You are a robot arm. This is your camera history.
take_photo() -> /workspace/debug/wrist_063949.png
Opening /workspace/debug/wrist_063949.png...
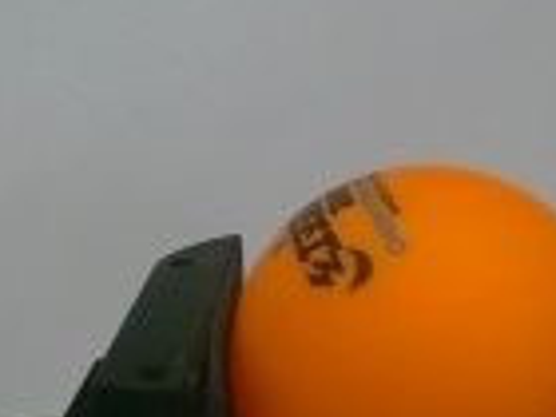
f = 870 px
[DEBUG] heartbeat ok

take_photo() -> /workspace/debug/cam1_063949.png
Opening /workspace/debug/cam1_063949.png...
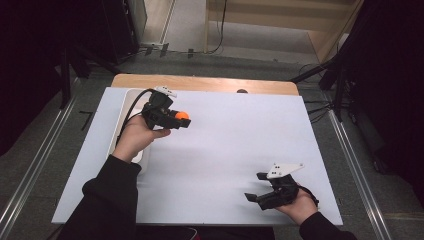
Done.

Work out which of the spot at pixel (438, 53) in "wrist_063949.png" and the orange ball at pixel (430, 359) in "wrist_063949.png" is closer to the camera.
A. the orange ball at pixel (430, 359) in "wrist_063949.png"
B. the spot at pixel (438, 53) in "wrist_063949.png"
A.
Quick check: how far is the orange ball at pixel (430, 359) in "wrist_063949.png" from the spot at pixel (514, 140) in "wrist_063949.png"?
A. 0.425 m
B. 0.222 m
B.
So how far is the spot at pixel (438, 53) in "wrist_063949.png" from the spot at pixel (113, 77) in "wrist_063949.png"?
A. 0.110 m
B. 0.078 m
A.
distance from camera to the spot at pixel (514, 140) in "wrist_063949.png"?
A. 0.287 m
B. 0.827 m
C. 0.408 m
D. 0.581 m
A.
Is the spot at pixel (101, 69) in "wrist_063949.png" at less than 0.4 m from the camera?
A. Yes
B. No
A.
